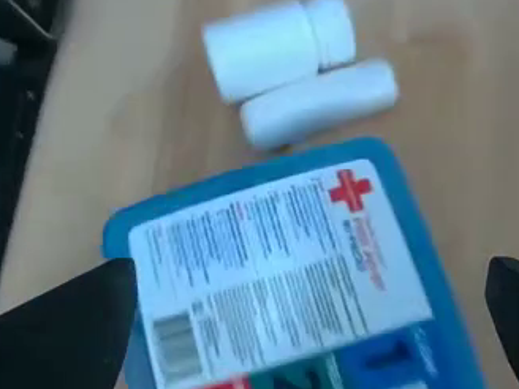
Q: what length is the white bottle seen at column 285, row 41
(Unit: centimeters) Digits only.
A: 7.0
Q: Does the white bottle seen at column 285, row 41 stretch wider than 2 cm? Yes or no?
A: yes
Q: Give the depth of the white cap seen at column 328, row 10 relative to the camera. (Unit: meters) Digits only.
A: 0.247
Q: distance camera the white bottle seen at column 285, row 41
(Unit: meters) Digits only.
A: 0.242
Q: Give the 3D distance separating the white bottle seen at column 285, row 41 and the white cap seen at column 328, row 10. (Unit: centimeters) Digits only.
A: 2.7
